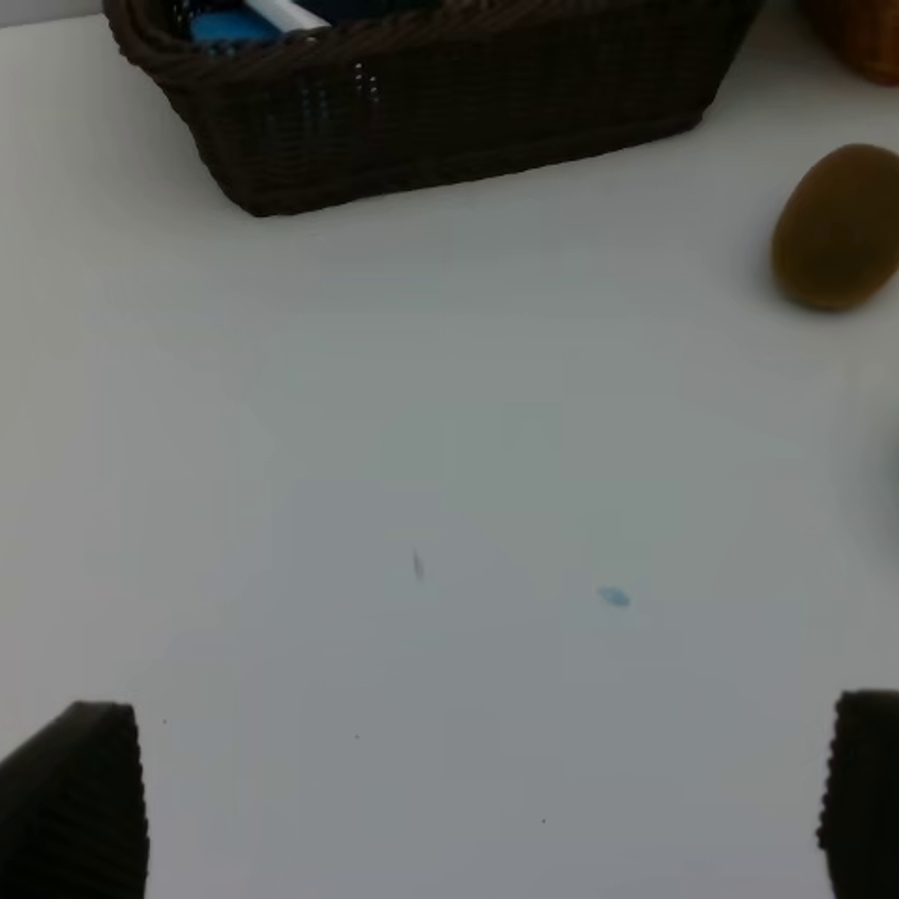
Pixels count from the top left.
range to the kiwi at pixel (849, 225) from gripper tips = 40 centimeters.
